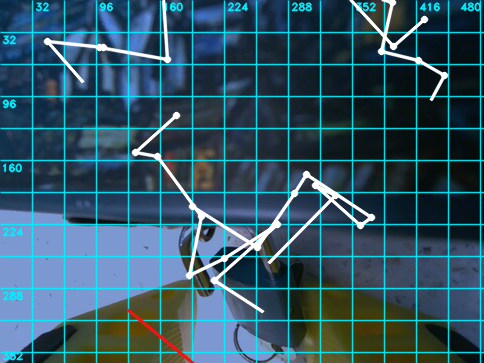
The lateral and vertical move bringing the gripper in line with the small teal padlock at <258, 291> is 3 millimetres right and 15 millimetres up.
